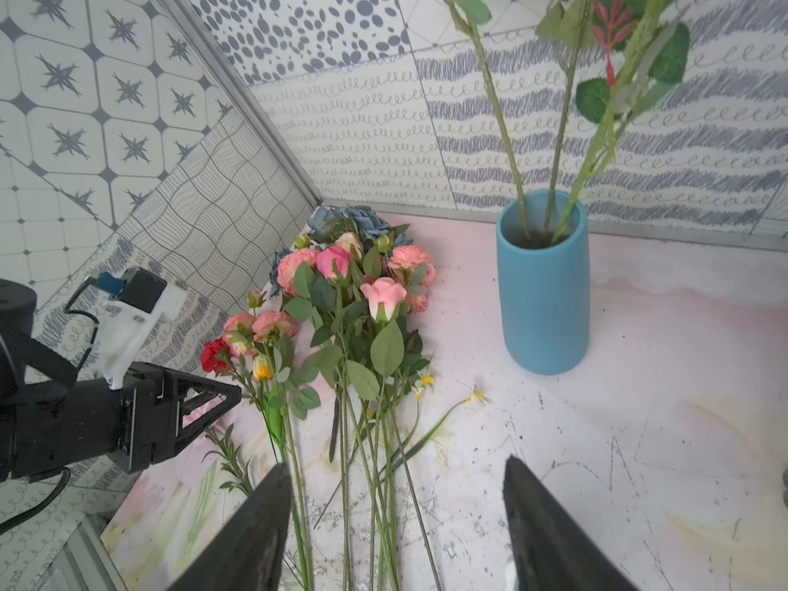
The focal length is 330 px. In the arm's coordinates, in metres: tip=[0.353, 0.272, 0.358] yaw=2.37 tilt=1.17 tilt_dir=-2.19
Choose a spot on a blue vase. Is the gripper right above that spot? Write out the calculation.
Blue vase: at (543, 278)
Spot straight below the gripper: (510, 549)
Gap right in the picture ~ 0.080 m
Gap up in the picture ~ 0.162 m
Picture right, in the arm's axes = (cos(yaw), sin(yaw)) = (cos(2.37), sin(2.37)) = (-0.717, 0.697)
Picture up, in the arm's axes = (-sin(yaw), cos(yaw)) = (-0.697, -0.717)
Move = gap right * picture right + gap up * picture up = 0.080 * (-0.717, 0.697) + 0.162 * (-0.697, -0.717) = (-0.170, -0.060) m
New position = tip + move = (0.353, 0.272) + (-0.170, -0.060) = (0.183, 0.212) m
Distance to move = sqrt((-0.170)**2 + (-0.060)**2) = 0.180 m
Lined up (within 0.02 m)? 0.180 >= 0.02, so no
